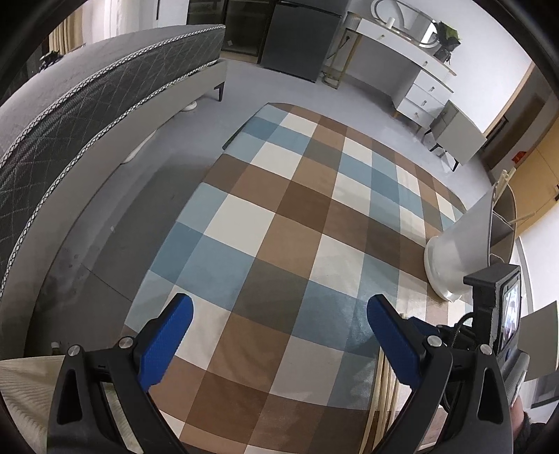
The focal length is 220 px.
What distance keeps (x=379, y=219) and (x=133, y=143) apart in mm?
696

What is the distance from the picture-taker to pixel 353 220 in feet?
0.93

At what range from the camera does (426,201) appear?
1.188ft

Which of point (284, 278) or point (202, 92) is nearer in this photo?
point (284, 278)

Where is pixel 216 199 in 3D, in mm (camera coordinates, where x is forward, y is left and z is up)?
(247, 74, 46)

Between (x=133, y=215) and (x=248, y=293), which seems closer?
(x=248, y=293)

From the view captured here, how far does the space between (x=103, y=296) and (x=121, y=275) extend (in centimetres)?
8.7

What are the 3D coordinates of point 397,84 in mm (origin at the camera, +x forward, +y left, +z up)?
(1448, -1151, 1487)

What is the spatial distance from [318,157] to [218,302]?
26.6 centimetres

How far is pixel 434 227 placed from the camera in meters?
0.33

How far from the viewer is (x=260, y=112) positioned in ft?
1.18

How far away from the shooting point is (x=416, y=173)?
0.40 metres

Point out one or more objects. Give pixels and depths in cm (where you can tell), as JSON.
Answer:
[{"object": "floor", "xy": [244, 91], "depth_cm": 104.9}, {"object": "small plant", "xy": [445, 33]}, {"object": "dark grey quilted mattress", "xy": [87, 104]}, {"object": "grey bedside cabinet", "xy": [458, 132]}, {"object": "dark fridge", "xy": [297, 38]}, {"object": "checked tablecloth", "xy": [297, 223], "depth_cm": 25.9}]

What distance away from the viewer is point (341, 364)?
0.19 metres

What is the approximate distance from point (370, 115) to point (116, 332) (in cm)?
183.3

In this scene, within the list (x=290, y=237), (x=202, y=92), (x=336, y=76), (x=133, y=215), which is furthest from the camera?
(x=336, y=76)

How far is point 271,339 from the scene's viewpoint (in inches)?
7.50

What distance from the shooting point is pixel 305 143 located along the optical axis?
340 millimetres
